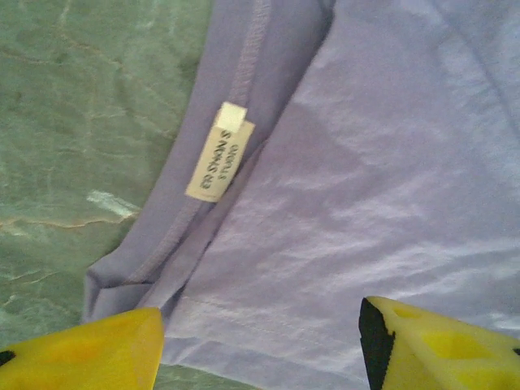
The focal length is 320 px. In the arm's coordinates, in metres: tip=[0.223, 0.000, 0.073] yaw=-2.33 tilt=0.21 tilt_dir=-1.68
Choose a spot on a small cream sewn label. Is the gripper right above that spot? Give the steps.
Small cream sewn label: at (219, 152)
Spot straight below the gripper: (239, 226)
Offset right in the picture ~ -0.008 m
Offset up in the picture ~ 0.037 m
Picture right, in the arm's axes = (cos(yaw), sin(yaw)) = (cos(-2.33), sin(-2.33)) = (-0.688, -0.725)
Picture up, in the arm's axes = (-sin(yaw), cos(yaw)) = (0.725, -0.688)
Move = offset right * picture right + offset up * picture up = -0.008 * (-0.688, -0.725) + 0.037 * (0.725, -0.688) = (0.032, -0.020) m
New position = tip + move = (0.223, 0.000) + (0.032, -0.020) = (0.255, -0.020) m
Distance to move = sqrt(0.032**2 + (-0.020)**2) = 0.038 m
Lined up (within 0.02 m)? 0.038 >= 0.02, so no
